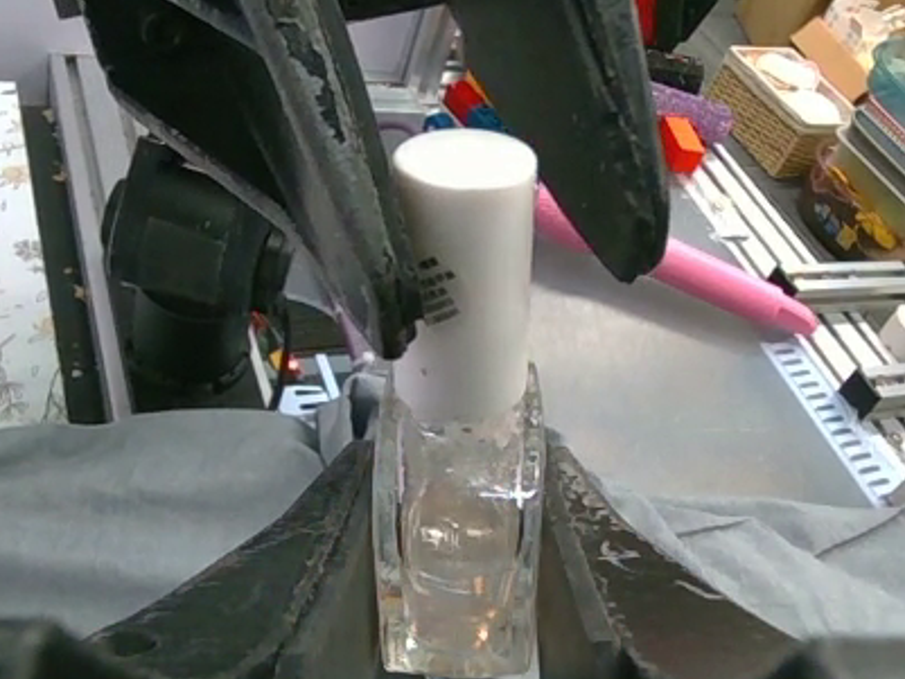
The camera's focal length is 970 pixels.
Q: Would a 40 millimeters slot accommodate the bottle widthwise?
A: Yes.
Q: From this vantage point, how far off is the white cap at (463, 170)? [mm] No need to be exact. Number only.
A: 100
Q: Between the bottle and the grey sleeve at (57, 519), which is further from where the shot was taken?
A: grey sleeve
